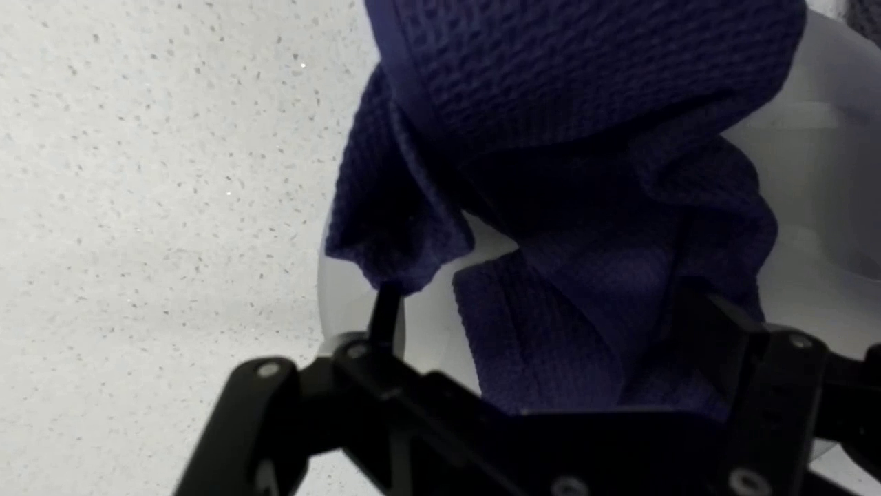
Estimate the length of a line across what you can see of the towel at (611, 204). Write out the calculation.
Physical size ≈ 14.8 cm
Endpoints: (334, 197), (768, 209)
Size in the image = √((768 - 334)² + (209 - 197)²) = 434 px
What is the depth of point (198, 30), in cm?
22.7
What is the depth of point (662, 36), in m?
0.122
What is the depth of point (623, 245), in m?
0.197
